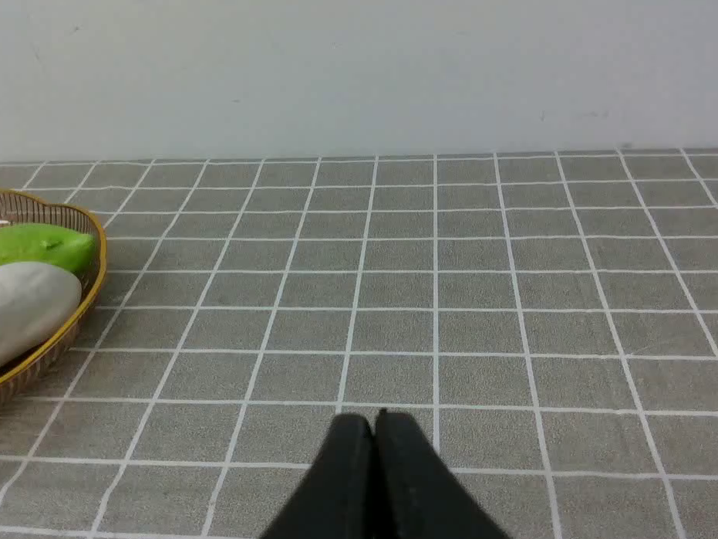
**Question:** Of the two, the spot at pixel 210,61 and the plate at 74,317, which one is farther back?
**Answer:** the spot at pixel 210,61

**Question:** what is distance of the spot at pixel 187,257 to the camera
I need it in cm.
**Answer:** approx. 46.6 cm

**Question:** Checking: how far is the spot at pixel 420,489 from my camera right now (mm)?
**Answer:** approx. 87 mm

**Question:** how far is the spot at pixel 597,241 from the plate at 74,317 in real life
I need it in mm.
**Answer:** approx. 322 mm

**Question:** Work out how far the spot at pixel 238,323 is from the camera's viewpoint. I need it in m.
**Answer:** approx. 0.403 m

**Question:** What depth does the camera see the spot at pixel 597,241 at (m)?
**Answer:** approx. 0.461 m

